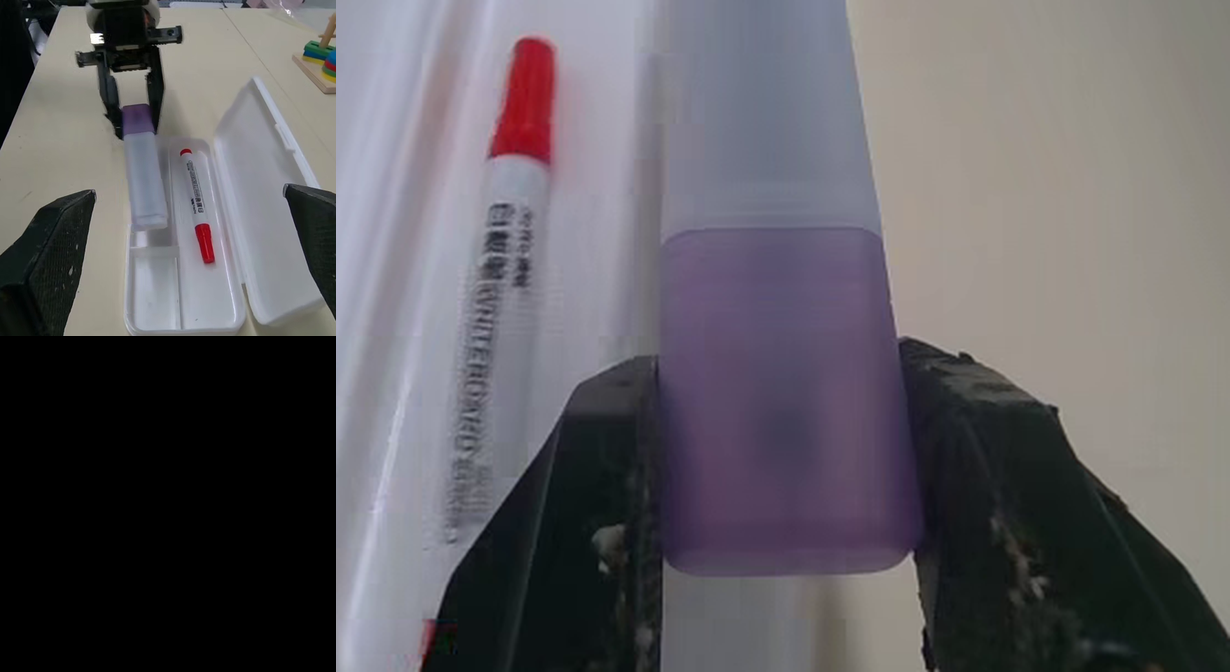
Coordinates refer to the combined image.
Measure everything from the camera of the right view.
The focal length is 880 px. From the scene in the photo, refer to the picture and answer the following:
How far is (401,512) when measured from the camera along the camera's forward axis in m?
0.16

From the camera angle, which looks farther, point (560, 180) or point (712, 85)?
point (560, 180)

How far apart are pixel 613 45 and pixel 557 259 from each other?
0.178 feet

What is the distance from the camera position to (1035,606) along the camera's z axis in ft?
0.21

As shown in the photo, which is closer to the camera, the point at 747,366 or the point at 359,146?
the point at 747,366

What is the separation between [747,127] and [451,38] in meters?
0.12

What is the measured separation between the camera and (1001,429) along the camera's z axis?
76mm

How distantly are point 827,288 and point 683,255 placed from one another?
17mm

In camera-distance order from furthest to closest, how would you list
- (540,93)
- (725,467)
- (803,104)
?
(540,93), (803,104), (725,467)

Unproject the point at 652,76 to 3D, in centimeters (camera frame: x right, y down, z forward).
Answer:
(-3.0, -5.9, 19.4)

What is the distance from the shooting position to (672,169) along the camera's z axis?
10.9cm

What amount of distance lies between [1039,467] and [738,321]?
0.116 ft

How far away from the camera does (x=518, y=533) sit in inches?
2.64

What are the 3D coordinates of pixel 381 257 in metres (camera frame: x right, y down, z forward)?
(-0.086, -0.017, 0.179)

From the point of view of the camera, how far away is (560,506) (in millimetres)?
68

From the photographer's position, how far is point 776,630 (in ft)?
0.52

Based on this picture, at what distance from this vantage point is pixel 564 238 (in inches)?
7.15

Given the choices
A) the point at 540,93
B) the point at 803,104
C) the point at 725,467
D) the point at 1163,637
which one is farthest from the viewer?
the point at 540,93

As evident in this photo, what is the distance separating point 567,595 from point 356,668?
0.399 ft

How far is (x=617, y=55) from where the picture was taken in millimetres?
196

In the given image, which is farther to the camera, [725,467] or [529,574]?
[725,467]

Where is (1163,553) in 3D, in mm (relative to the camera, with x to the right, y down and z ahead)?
(27, 16, 66)
